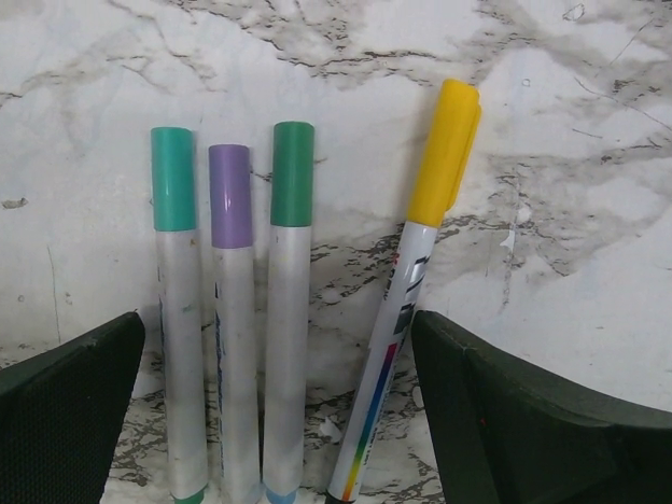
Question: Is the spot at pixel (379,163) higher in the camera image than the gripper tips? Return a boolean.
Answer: true

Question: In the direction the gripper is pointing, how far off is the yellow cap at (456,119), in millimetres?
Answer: 35

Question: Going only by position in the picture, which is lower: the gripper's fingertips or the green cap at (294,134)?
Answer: the gripper's fingertips

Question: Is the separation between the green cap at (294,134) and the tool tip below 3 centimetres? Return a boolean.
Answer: false

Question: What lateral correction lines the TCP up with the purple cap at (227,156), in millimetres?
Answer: left: 14

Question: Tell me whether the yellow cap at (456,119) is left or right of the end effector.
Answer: right

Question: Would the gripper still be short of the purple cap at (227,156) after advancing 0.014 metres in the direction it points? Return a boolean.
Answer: true

